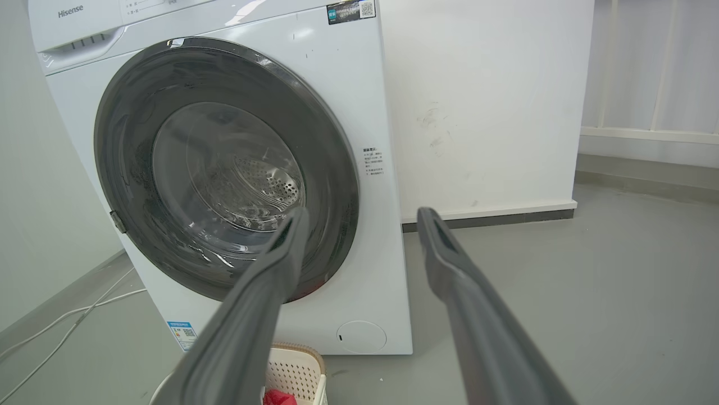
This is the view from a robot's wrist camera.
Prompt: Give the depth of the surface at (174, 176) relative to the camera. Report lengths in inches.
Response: About 22.0 in

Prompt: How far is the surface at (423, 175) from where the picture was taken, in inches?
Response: About 42.5 in

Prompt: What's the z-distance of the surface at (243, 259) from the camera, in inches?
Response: About 22.0 in

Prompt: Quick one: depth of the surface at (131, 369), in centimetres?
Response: About 75.1 cm

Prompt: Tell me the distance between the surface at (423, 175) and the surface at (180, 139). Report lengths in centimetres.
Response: About 81.6 cm

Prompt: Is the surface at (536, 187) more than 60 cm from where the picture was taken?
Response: Yep

